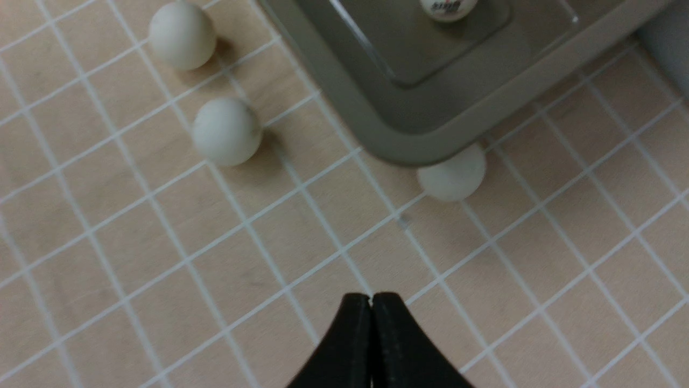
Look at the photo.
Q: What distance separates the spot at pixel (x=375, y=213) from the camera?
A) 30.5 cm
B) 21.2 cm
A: A
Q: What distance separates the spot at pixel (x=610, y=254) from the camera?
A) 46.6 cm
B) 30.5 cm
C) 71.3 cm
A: B
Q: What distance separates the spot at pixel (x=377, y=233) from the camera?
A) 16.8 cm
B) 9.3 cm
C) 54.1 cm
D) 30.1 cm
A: D
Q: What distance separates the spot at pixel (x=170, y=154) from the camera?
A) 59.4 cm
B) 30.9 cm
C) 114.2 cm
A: B
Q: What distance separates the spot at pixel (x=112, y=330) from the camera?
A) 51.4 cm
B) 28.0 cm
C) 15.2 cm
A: B
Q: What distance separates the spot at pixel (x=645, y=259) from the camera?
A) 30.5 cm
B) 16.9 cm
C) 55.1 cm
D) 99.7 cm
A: A
